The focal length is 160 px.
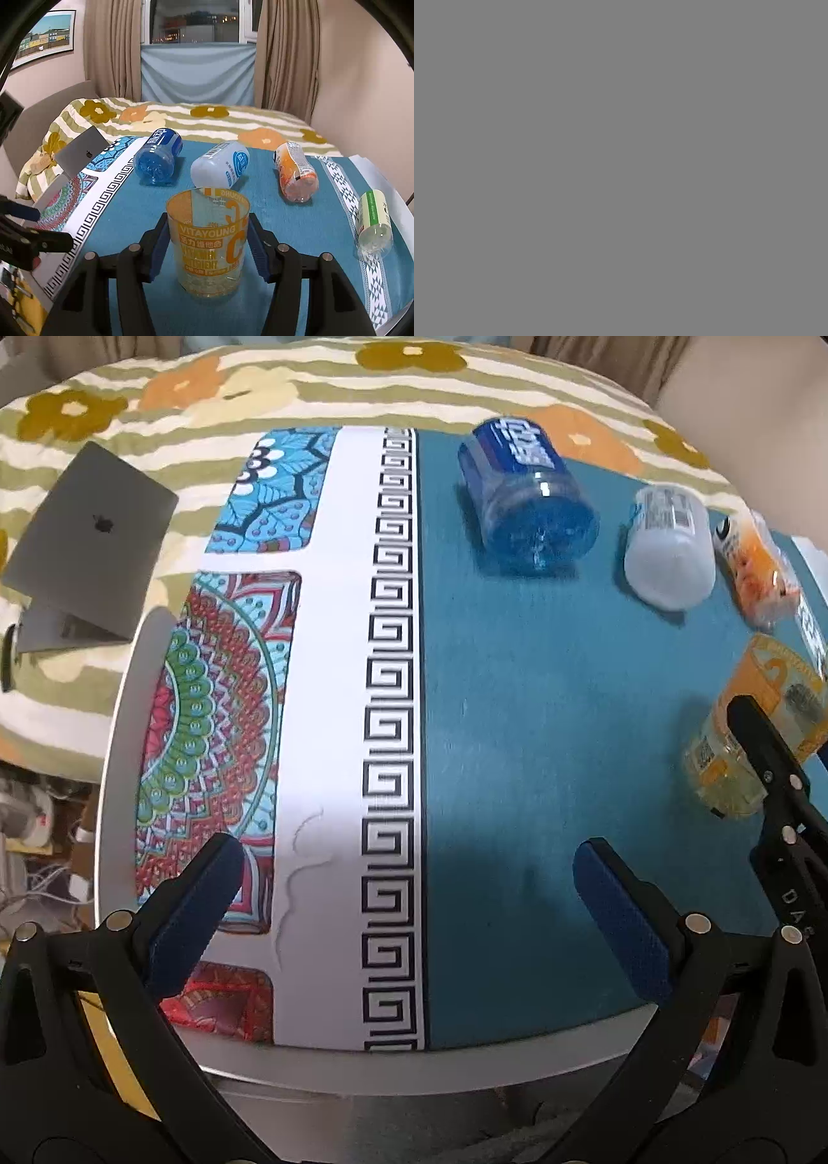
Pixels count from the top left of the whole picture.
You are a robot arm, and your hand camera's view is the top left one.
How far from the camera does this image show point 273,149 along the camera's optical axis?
0.679 meters

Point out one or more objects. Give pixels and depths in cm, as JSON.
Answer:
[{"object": "cup", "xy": [208, 243], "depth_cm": 8.4}, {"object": "blue tablecloth", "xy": [297, 232], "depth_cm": 17.3}]

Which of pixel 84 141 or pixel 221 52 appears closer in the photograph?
pixel 84 141

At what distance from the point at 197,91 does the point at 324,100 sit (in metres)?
1.133

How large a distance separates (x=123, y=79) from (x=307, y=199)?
161.7 centimetres

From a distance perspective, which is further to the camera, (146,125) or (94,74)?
(94,74)

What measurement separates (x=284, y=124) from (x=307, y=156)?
717 mm

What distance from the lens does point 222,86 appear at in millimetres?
1299

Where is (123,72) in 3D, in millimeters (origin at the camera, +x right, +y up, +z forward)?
(-773, 956, 1070)

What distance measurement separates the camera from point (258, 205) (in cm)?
21.0

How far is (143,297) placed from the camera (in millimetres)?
45

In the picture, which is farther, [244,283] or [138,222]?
[138,222]

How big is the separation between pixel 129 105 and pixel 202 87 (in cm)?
69.3

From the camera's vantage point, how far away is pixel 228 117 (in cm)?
92.8

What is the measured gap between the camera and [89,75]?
100.5 cm

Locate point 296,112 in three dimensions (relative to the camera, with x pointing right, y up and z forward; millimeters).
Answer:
(834, 592, 1234)

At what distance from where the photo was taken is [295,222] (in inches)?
7.31

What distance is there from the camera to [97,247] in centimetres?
15.0
